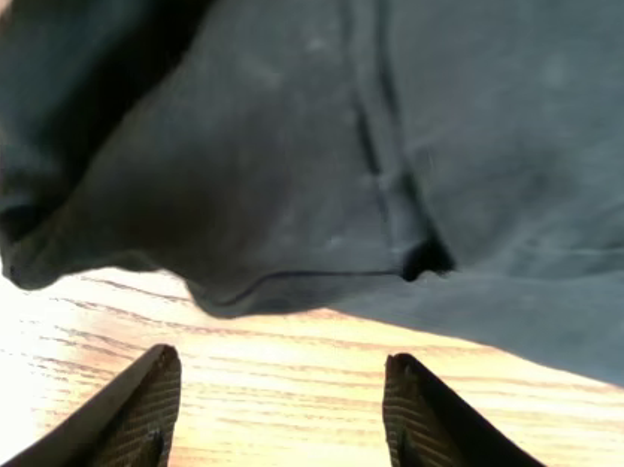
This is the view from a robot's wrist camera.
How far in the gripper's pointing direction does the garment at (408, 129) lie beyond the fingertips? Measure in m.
0.032 metres.
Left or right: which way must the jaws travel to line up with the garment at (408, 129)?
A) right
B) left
A) right
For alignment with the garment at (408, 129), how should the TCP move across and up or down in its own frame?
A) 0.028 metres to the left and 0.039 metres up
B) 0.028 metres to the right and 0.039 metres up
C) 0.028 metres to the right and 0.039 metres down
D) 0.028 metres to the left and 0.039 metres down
B) 0.028 metres to the right and 0.039 metres up
